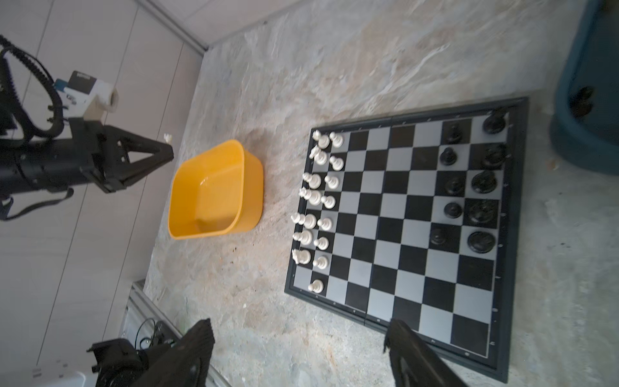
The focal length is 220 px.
Prompt: Quick one: pixel (42, 44) nearer the lens than pixel (118, 311)?
Response: yes

Prompt: What's the depth of pixel (462, 64) in this frame? Measure in centimetres.
Response: 26.8

Prompt: Pixel (311, 240) and pixel (407, 229): which one is nearer to the camera?
Response: pixel (407, 229)

